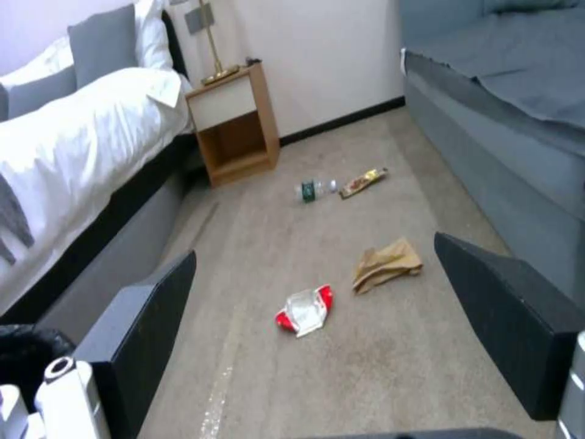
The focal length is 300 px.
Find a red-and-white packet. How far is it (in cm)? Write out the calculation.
Position in the image: (304, 310)
Edges: (275, 322), (332, 304)
Size in pixels = sqrt((332 - 275)**2 + (322 - 304)**2) = 60 px
Actual size ~ 15.5 cm
Distance = focal length * actual size / size in pixels = 300 * 15.5 / 60 = 77.5 cm
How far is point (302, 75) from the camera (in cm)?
189.1
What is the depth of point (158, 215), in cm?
140.9
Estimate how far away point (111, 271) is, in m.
1.063
